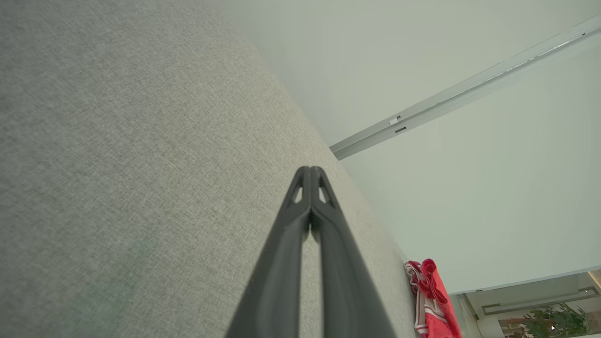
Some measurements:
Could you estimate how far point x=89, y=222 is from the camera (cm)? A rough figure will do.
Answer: I'd say 12 cm.
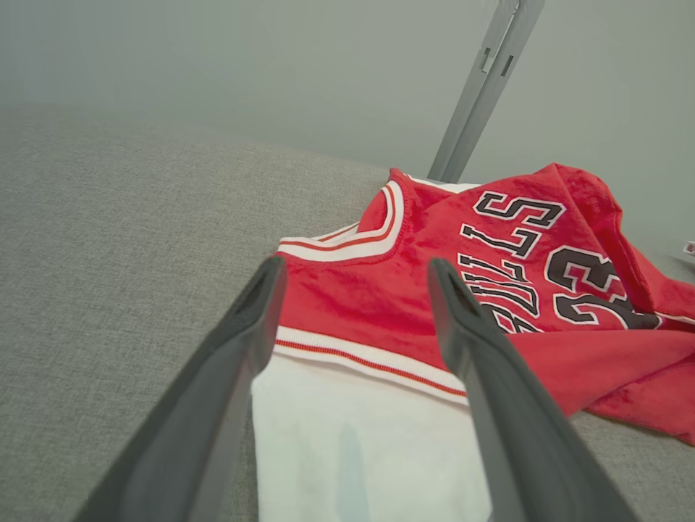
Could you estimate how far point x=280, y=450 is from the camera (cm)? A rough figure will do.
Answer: I'd say 14 cm.
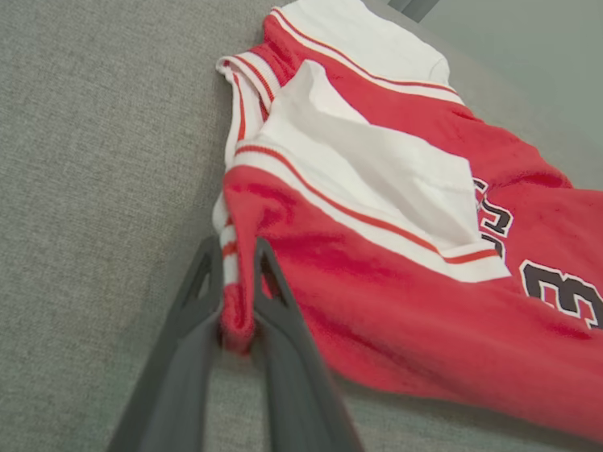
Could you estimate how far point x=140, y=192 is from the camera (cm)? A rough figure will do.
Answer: I'd say 15 cm.
